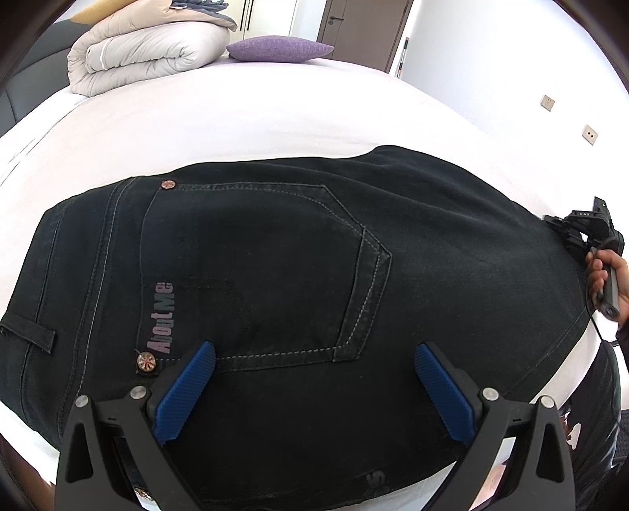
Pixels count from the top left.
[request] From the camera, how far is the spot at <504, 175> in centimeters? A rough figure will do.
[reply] 33
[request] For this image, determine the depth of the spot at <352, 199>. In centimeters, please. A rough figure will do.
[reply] 16
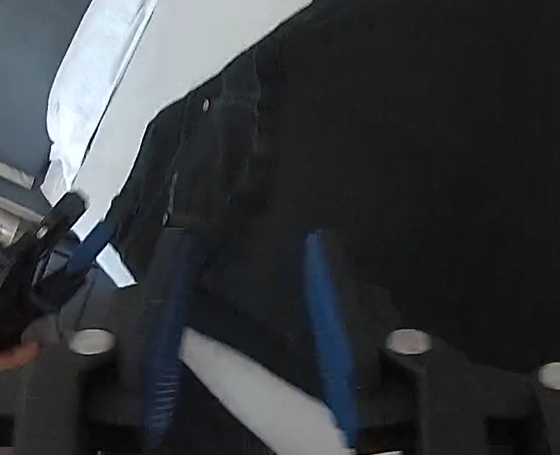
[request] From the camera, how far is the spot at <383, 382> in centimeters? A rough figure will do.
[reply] 8
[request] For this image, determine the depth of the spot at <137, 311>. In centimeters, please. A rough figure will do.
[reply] 10
